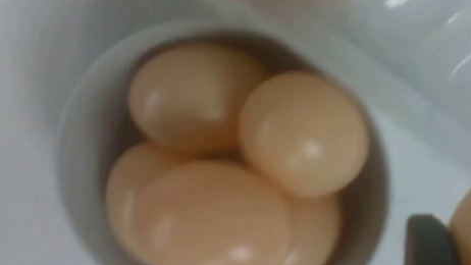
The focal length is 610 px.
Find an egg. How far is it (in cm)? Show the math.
Position in the image: (304, 133)
Edges: (251, 94), (358, 174)
Apparent span = sqrt((358 - 251)^2 + (174 - 94)^2) = 134 px
True span: about 4.7 cm
Depth = focal length * true span / apparent span = 610 * 4.7 / 134 = 21.4 cm
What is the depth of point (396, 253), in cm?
26.5
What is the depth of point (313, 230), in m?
0.23
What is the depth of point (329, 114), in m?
0.20
